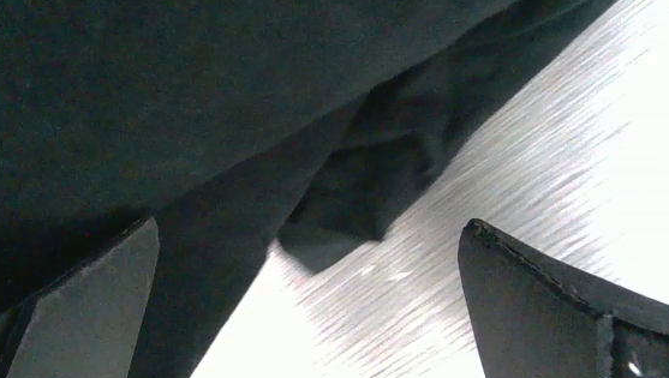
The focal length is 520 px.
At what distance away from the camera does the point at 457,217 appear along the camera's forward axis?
25.4 centimetres

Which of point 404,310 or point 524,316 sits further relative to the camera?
point 404,310

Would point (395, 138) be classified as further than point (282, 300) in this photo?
No

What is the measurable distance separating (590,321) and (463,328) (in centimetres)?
17.3

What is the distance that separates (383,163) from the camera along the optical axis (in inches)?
9.33

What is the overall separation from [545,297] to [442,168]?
0.523ft

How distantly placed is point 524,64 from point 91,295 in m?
0.203

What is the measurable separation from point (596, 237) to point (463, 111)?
0.258 ft

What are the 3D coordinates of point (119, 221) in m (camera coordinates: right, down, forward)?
(-0.054, 0.008, 0.130)

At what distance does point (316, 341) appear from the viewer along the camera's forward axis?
0.279m

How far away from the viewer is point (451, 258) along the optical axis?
25.3cm

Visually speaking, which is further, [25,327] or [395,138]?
[395,138]

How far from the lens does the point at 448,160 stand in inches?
9.98

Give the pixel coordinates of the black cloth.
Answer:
(172, 29)

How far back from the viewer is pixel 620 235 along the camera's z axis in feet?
0.735

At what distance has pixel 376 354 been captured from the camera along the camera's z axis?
0.866 feet

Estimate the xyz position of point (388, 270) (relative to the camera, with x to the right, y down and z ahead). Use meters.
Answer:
(0.027, 0.041, 0.266)

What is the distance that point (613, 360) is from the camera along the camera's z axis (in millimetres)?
76
